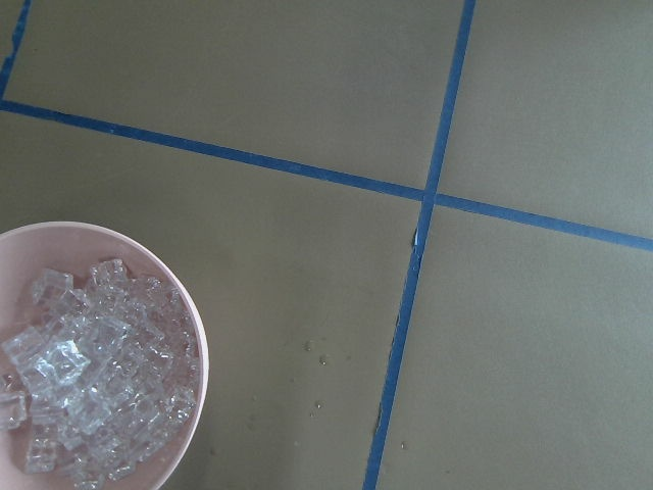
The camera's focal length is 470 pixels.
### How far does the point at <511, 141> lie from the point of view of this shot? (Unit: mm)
418 mm

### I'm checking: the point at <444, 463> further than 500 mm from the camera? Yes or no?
No

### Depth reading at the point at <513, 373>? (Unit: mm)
395 mm

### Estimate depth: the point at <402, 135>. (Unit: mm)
420 mm

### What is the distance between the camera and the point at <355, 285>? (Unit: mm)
405 mm

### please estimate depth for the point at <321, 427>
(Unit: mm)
392 mm

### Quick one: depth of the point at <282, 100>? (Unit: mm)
426 mm

